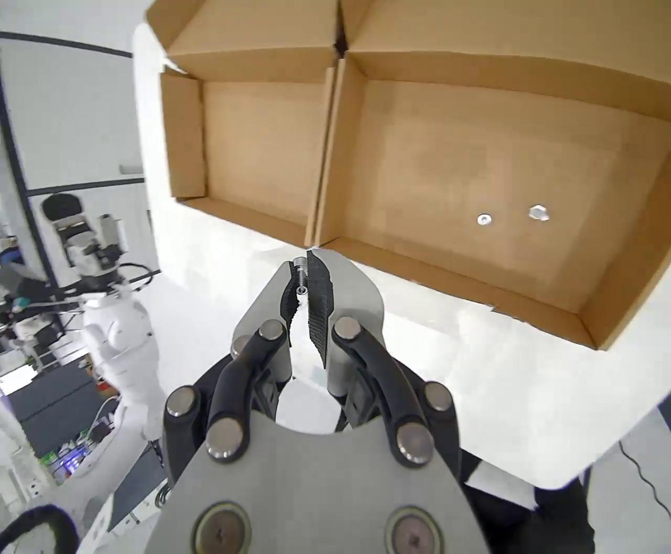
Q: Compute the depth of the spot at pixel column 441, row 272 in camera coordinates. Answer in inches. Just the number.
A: 12.3
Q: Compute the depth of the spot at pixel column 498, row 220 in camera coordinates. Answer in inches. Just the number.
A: 10.8
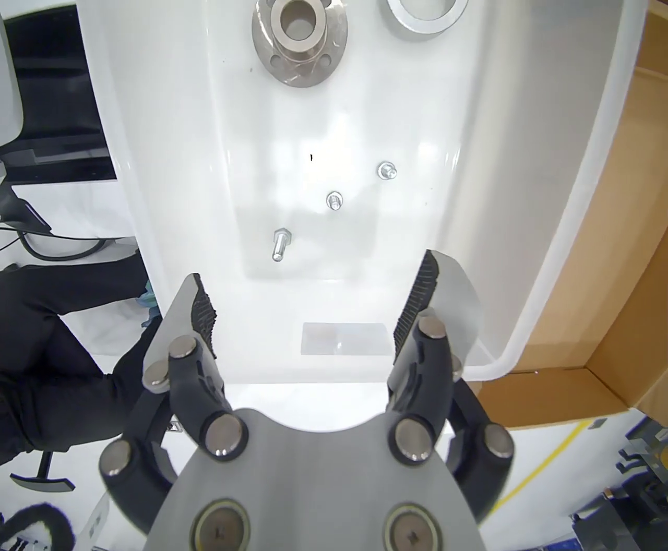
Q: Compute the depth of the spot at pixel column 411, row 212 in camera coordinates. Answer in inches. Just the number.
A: 7.8
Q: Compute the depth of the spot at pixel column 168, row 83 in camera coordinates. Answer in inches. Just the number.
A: 6.2
